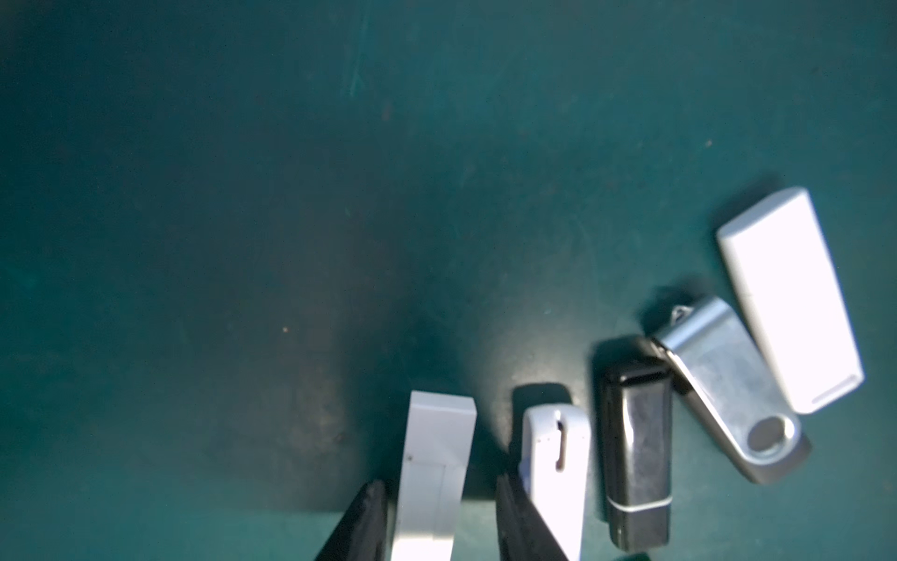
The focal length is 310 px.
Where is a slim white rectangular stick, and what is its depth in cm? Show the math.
Position in the image: (440, 415)
Endpoints: (401, 475), (463, 483)
Size in pixels = sqrt((463 - 401)**2 + (483 - 475)**2) = 63 px
Physical size ~ 1.7 cm
Depth = focal length * physical size / size in pixels = 310 * 1.7 / 63 = 8.4 cm
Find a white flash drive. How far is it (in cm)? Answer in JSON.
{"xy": [773, 246], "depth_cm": 7.6}
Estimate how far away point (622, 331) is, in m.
0.085
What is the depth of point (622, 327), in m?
0.084
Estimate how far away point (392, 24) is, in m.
0.066
